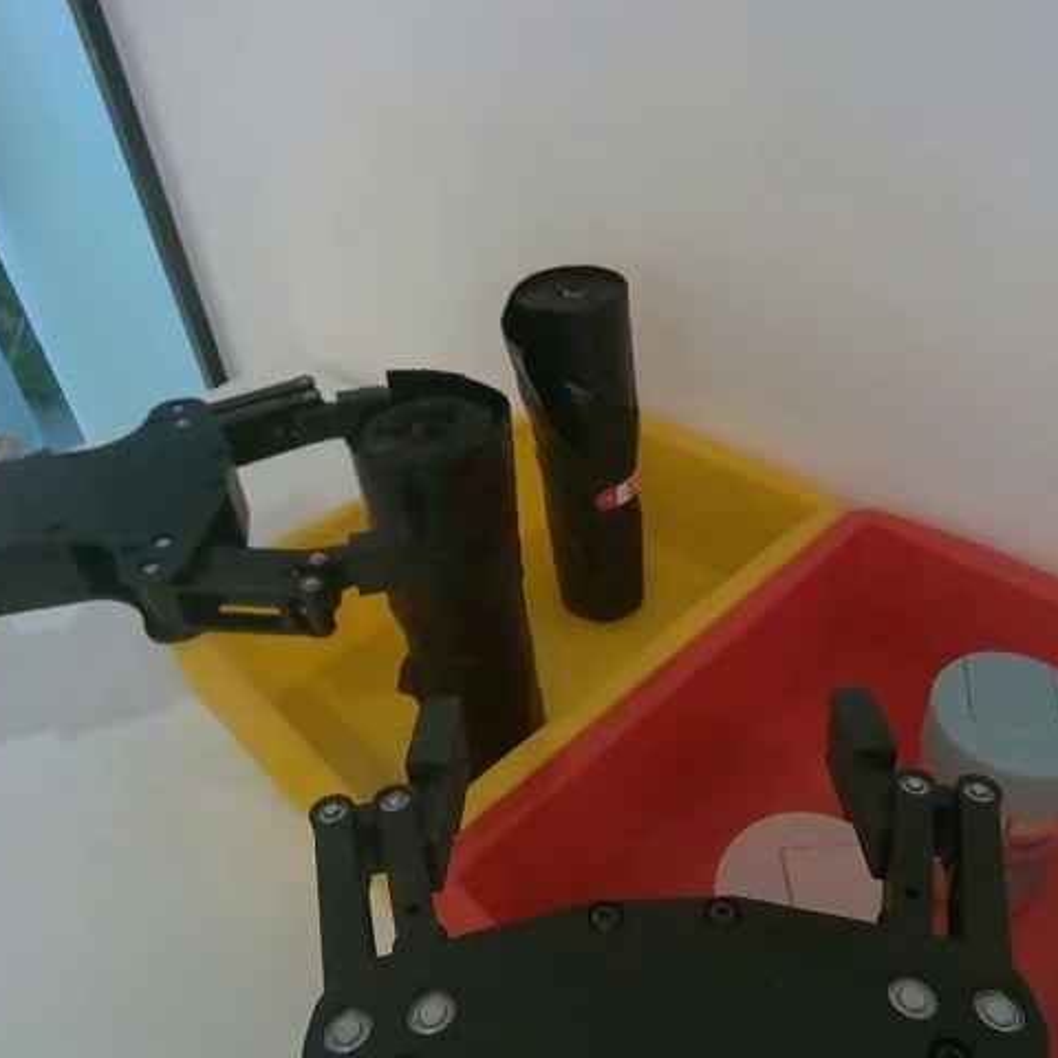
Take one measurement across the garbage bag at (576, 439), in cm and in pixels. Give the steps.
True span: about 16.2 cm
Opposite edges: (560, 267), (594, 620)
Apparent span = sqrt((594 - 560)^2 + (620 - 267)^2) = 355 px
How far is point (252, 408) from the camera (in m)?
0.277
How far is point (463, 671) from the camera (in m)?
0.293
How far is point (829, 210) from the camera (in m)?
0.332
